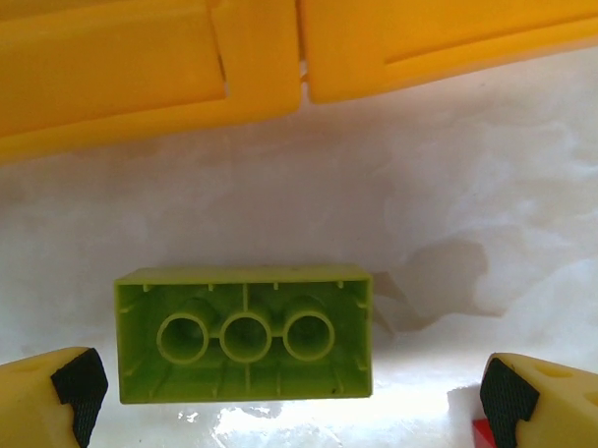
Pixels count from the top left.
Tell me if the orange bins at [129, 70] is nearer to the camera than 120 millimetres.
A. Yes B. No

A. Yes

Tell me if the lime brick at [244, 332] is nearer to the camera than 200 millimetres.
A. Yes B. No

A. Yes

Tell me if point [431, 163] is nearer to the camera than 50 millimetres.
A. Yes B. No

B. No

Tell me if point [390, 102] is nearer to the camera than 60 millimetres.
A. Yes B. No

B. No

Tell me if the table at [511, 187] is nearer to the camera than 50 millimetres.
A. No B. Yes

A. No

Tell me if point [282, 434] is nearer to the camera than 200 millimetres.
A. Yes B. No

A. Yes

